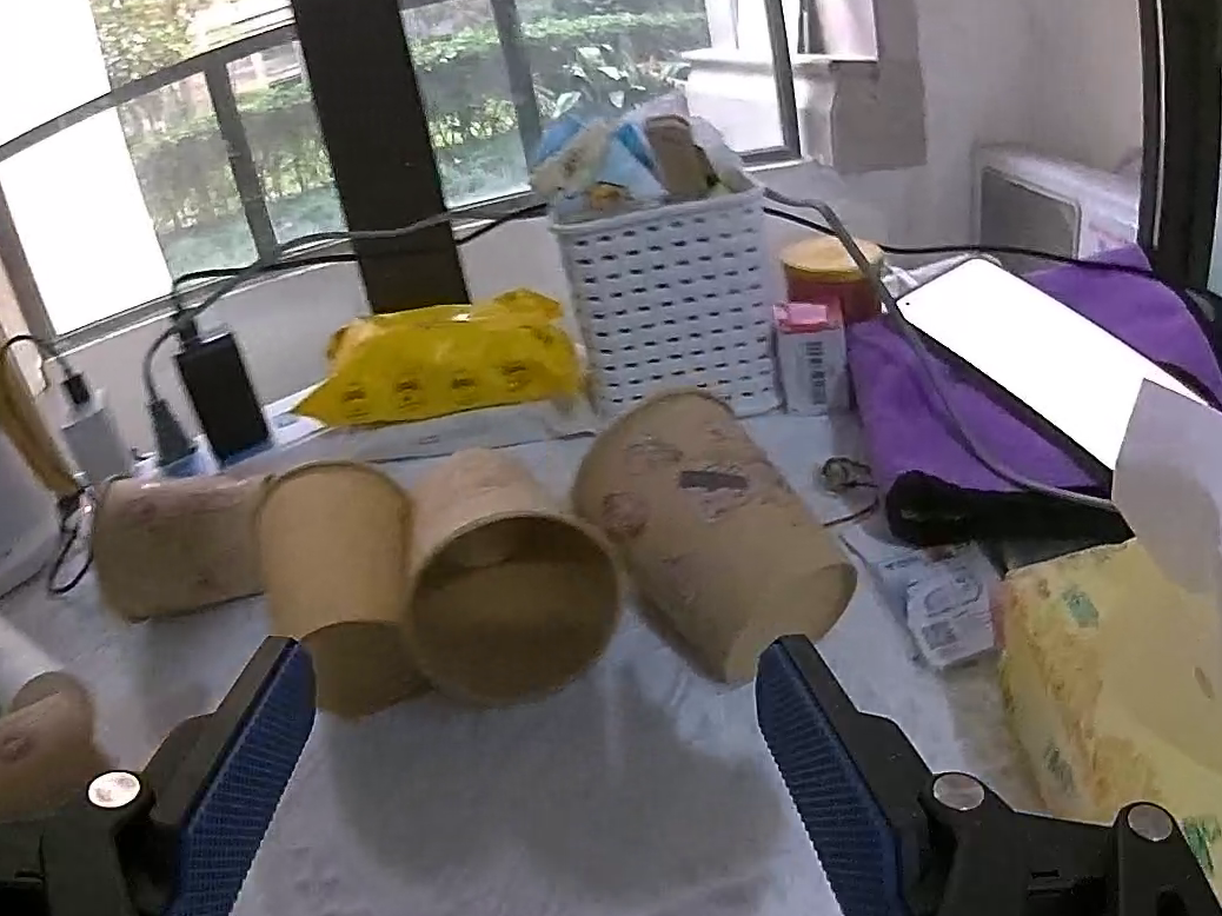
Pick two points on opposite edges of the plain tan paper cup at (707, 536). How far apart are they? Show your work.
True span: about 5.7 cm
Edge pixels: (641, 590), (782, 477)
Span in pixels = sqrt((782 - 641)^2 + (590 - 477)^2) = 181 px
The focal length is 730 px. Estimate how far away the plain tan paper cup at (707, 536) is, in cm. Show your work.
Distance = focal length * true span / span in pixels = 730 * 5.7 / 181 = 23.0 cm
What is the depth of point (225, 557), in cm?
29.6
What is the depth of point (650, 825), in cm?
19.0
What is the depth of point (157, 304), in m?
1.82
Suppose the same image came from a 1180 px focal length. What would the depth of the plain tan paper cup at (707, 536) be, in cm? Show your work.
Distance = focal length * true span / span in pixels = 1180 * 5.7 / 181 = 37.2 cm
